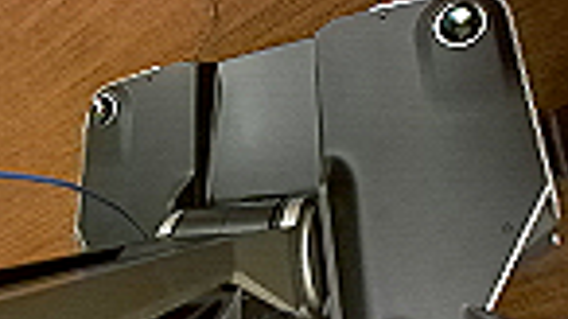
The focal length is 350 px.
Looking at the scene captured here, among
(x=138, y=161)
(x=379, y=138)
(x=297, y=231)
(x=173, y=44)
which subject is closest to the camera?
(x=297, y=231)

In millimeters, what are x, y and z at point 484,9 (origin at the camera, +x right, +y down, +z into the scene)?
(230, -172, 393)

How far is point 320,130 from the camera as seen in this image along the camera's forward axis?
45.2 cm

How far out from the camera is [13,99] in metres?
1.040

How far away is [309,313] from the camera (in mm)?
339

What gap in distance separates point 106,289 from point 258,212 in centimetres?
20.9

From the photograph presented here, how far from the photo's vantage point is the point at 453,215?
1.221ft

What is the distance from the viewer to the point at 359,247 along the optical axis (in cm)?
39.3

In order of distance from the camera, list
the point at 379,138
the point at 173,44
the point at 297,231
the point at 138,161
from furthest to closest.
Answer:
the point at 173,44, the point at 138,161, the point at 379,138, the point at 297,231

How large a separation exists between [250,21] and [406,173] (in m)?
0.565

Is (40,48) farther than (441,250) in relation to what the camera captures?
Yes

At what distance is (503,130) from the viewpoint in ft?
1.215

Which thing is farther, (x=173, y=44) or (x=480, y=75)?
(x=173, y=44)

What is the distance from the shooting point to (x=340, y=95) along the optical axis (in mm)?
445

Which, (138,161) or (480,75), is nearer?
(480,75)

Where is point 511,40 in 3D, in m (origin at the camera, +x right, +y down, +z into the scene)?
(0.253, -0.132, 0.380)

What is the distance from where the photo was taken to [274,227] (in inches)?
13.43

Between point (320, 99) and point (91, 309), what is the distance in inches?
14.07

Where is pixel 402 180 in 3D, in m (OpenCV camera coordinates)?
(0.136, 0.025, 0.396)

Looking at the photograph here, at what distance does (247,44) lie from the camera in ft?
2.652

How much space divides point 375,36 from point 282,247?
11.47 inches

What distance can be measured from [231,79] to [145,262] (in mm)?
412

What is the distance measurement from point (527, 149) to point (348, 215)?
20.2 centimetres
